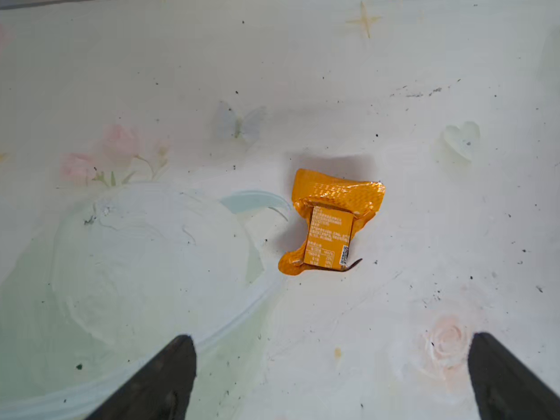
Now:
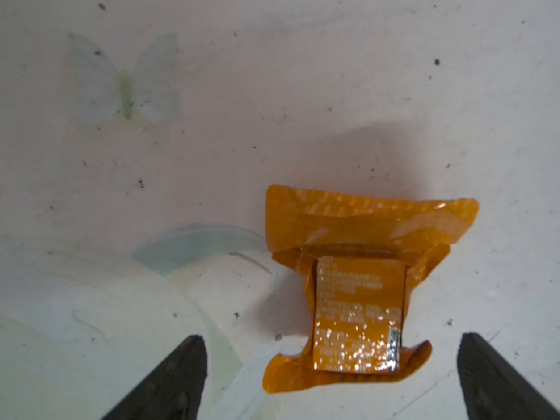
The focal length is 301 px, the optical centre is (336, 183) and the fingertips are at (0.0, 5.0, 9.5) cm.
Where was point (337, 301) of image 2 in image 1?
[319, 228]
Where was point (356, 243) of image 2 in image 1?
[332, 201]
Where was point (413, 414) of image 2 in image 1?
[352, 315]
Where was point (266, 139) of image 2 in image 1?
[297, 156]
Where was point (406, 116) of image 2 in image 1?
[362, 154]
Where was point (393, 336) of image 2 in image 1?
[344, 250]
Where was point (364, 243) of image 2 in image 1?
[336, 202]
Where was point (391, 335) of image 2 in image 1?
[343, 249]
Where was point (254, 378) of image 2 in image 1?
[269, 276]
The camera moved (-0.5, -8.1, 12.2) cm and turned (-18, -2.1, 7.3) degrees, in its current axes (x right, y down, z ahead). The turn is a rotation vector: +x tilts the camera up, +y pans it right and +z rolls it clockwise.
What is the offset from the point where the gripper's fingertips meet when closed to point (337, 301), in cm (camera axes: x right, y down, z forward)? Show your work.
Same point in image 1: (319, 228)
Lens distortion: small
Without the rotation = (319, 228) rotated by (18, 2.1, -7.3) degrees = (330, 134)
Disparity in y = 134 - 301 = -167 px
Pixels from centre = 134 - 183 = -49 px
Depth = (focal length * move down - pixels from centre * move ahead) / disparity = (301 * (-8.1) - (-49) * 12.2) / (-167) = (-2438.1 - (-597.8)) / (-167) = -1840.3 / (-167) = 11.0 cm
Right of the camera: about 0.0 cm
Down from the camera: about 4.0 cm
Offset = (right, down, depth) - fingertips = (0.0, 4.0, 11.0) - (0.0, 5.0, 9.5) = (0.0, -1.0, 1.5) cm
Is that point where the fingertips would close? no
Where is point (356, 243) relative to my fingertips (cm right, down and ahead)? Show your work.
Same point in image 1: (332, 201)
Lens distortion: small
Without the rotation = (332, 201) rotated by (18, 2.1, -7.3) degrees = (339, 105)
Disparity in y = 105 - 243 = -138 px
Pixels from centre = 105 - 183 = -78 px
Depth = (focal length * move down - pixels from centre * move ahead) / disparity = (301 * (-8.1) - (-78) * 12.2) / (-138) = (-2438.1 - (-951.6)) / (-138) = -1486.5 / (-138) = 10.8 cm
Right of the camera: about 0.7 cm
Down from the camera: about 2.0 cm
Offset = (right, down, depth) - fingertips = (0.7, 2.0, 10.8) - (0.0, 5.0, 9.5) = (0.7, -3.0, 1.3) cm
Is that point where the fingertips would close? no
